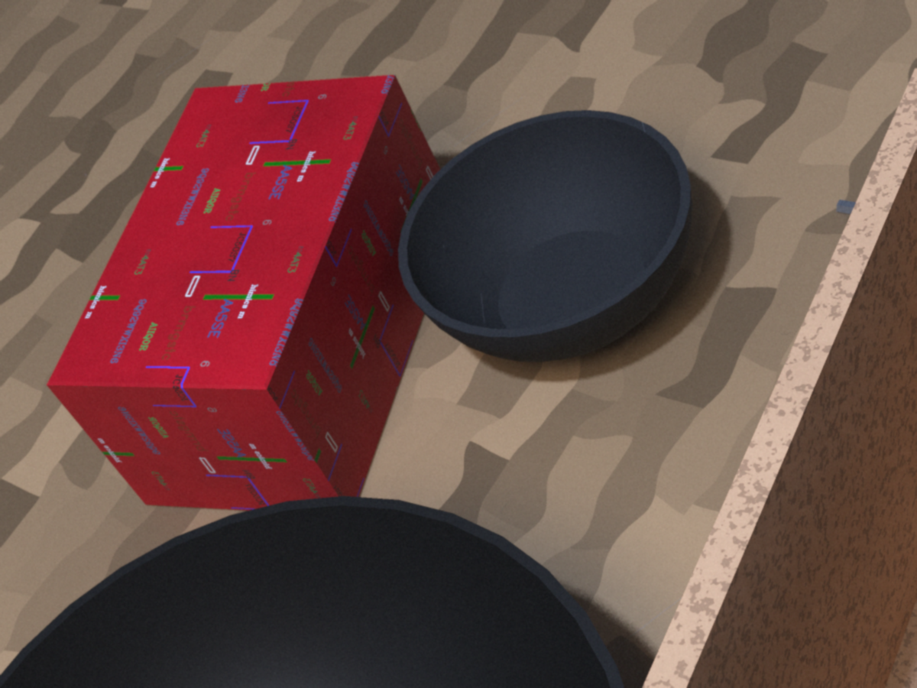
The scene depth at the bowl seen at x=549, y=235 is 56.7 cm.
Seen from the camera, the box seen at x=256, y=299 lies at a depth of 50.1 cm.
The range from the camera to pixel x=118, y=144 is 69.0 cm.
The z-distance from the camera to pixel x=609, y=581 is 47.8 cm.
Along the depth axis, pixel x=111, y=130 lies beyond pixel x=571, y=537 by 20.6 cm.
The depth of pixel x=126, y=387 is 49.7 cm.
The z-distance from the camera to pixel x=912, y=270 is 39.1 cm.
